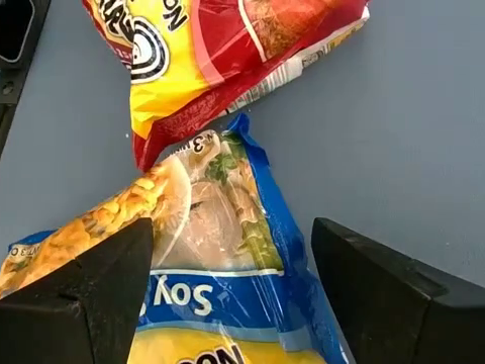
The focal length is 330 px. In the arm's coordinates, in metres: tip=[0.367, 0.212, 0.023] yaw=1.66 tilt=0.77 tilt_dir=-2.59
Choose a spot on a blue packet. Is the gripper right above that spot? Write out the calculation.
Blue packet: pixel (221, 243)
Going straight down, the gripper lands at: (242, 237)
Gap right in the picture ≈ -0.005 m
Gap up in the picture ≈ -0.003 m
Picture right, in the arm's axes = (cos(yaw), sin(yaw)) = (cos(1.66), sin(1.66)) = (-0.089, 0.996)
Picture up, in the arm's axes = (-sin(yaw), cos(yaw)) = (-0.996, -0.089)
Move = gap right · picture right + gap up · picture up = -0.005 · (-0.089, 0.996) + (-0.003) · (-0.996, -0.089) = (0.003, -0.005) m
Target = tip + move = (0.367, 0.212) + (0.003, -0.005) = (0.370, 0.207) m
Length of the move = √(0.003² + (-0.005)²) = 0.006 m
Lined up (within 0.02 m)? 0.006 < 0.02, so yes
